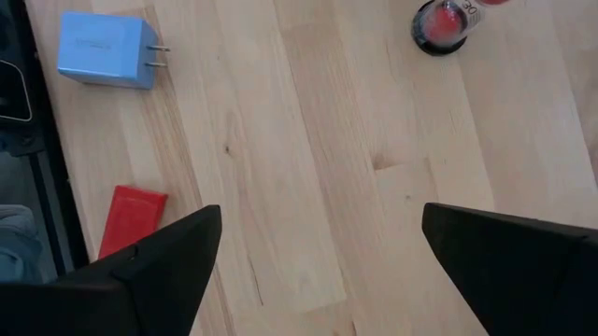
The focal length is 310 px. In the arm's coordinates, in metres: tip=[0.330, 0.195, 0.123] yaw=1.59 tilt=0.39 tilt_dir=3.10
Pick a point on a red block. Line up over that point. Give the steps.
Red block: pixel (131, 217)
Going straight down, the gripper lands at: (306, 195)
Error right in the image ≈ -0.130 m
Error up in the image ≈ -0.016 m
Image right, in the arm's axes = (cos(yaw), sin(yaw)) = (cos(1.59), sin(1.59)) = (-0.019, 1.000)
Image up, in the arm's axes = (-sin(yaw), cos(yaw)) = (-1.000, -0.019)
Move = error right · image right + error up · image up = -0.130 · (-0.019, 1.000) + (-0.016) · (-1.000, -0.019) = (0.018, -0.130) m
Target = tip + move = (0.330, 0.195) + (0.018, -0.130) = (0.348, 0.065) m
Length of the move = √(0.018² + (-0.130)²) = 0.131 m
Lined up before moving (within 0.02 m)? 0.131 ≥ 0.02, so no
